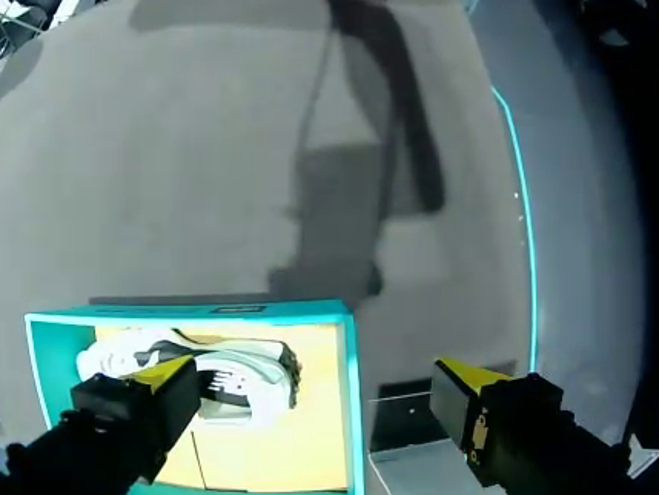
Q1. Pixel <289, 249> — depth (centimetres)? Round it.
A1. Around 40 centimetres.

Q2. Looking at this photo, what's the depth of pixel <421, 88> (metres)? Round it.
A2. Around 0.43 metres.

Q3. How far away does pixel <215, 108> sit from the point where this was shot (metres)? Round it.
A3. Around 0.41 metres.

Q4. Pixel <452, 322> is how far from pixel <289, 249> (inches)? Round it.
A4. Around 9 inches.

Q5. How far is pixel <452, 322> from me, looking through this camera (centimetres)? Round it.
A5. Around 41 centimetres.

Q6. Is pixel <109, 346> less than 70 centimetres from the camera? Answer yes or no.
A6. Yes.

